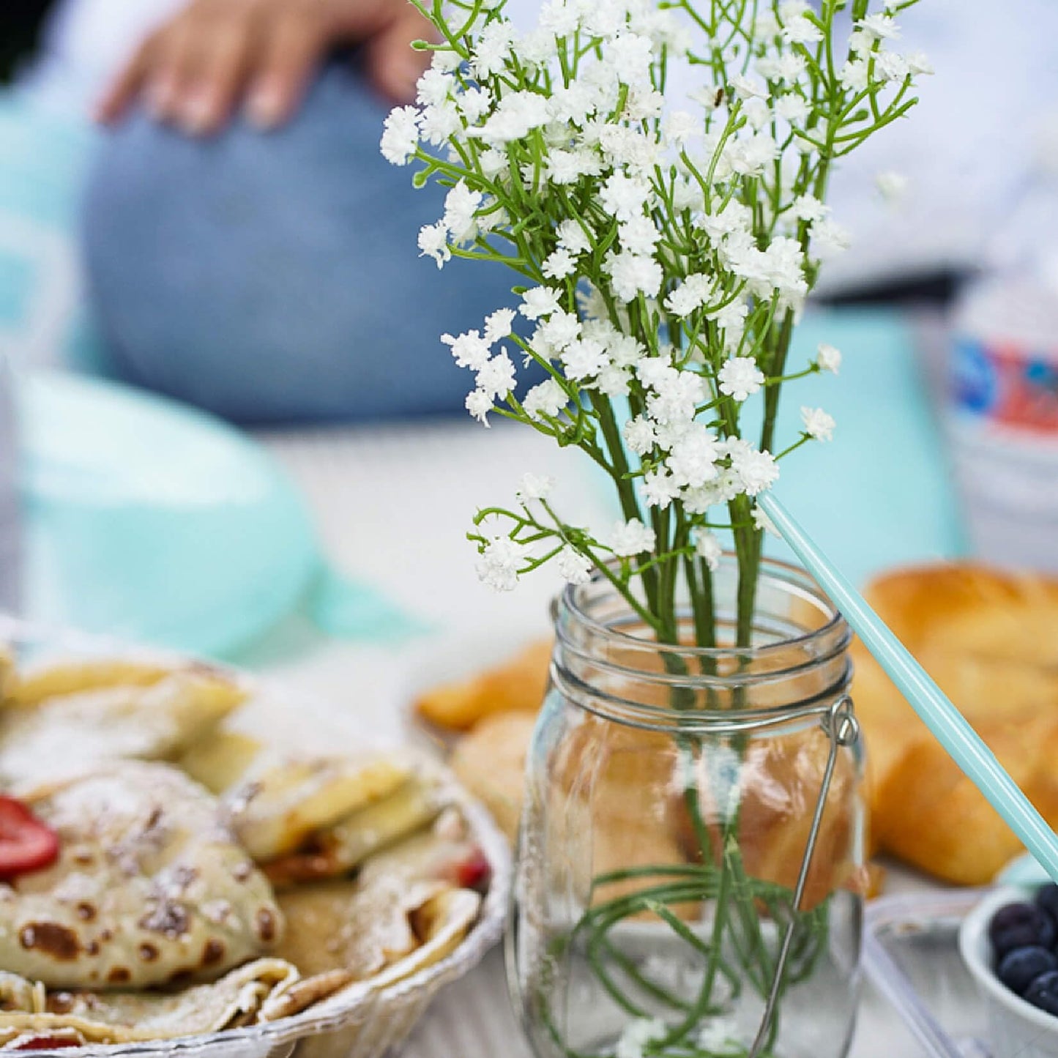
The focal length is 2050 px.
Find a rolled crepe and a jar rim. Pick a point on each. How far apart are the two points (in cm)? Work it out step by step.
Rolled crepe: pixel (304, 800), depth ≈ 57.7 cm
Jar rim: pixel (756, 652), depth ≈ 50.7 cm
Gap in the image plane ≈ 12.8 cm
Depth gap = 57.7 - 50.7 = 7.0 cm
Distance = √(gap in the image plane² + depth gap²) = √(12.8² + 7.0²) = 14.6 cm
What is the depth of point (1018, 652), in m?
0.711
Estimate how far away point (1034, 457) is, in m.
0.863
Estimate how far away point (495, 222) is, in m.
0.484
